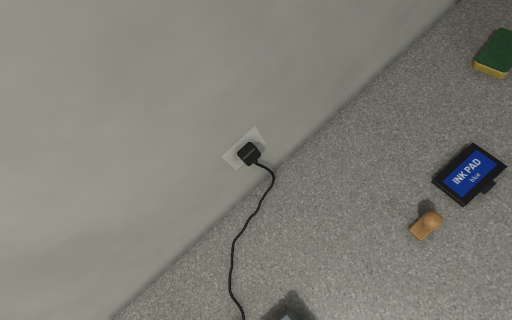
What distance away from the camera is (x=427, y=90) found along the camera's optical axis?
2.287ft

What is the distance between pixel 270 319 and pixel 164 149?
1.373 ft

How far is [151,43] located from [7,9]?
116mm

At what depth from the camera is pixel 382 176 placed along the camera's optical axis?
66.2 centimetres

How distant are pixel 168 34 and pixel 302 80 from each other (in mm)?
283

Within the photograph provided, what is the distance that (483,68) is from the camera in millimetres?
663

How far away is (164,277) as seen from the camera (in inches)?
28.43

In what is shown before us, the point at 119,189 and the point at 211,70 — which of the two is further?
the point at 119,189

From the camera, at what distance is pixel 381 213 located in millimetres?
638

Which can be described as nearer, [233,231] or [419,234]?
[419,234]

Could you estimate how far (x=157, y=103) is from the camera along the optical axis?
0.371 meters

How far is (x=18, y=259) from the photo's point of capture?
1.316 feet

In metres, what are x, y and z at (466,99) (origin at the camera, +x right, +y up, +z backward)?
(0.450, 0.129, -0.667)

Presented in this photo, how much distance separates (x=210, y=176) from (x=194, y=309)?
319 millimetres

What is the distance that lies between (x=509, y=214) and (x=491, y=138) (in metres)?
0.153

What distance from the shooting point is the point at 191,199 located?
581 mm

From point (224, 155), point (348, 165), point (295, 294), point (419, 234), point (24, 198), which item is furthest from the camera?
point (348, 165)

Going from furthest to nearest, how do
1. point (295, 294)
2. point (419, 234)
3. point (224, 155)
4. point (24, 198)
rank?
1. point (295, 294)
2. point (419, 234)
3. point (224, 155)
4. point (24, 198)

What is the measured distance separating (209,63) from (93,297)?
0.508 metres

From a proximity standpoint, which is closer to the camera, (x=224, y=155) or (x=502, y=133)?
(x=224, y=155)

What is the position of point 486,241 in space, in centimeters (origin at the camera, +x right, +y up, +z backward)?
(42.2, -14.9, -57.2)

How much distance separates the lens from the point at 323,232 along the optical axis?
0.657m

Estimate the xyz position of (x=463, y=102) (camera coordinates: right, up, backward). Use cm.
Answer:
(44.3, 12.3, -66.7)
